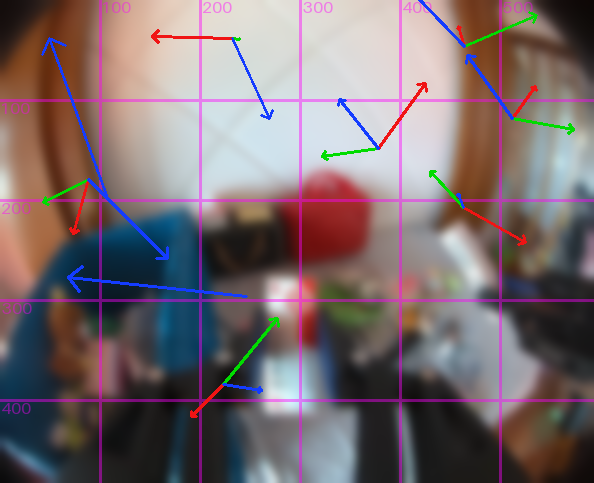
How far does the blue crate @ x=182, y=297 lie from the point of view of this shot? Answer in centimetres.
28.3 cm.
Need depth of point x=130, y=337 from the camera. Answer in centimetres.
33.6 cm.
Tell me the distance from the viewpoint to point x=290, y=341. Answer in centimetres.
10.4 cm.
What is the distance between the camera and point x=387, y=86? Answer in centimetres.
63.7 cm.
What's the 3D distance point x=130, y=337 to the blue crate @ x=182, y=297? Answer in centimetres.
19.7 cm.
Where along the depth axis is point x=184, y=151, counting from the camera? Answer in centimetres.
58.5 cm.
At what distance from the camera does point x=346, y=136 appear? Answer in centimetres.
72.3 cm.
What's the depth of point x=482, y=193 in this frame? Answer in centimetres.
93.0 cm.
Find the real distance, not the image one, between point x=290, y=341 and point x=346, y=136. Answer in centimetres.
79.5 cm.
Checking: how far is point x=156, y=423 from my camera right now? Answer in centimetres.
4.3 cm.
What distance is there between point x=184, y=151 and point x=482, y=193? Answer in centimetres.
145.3 cm.
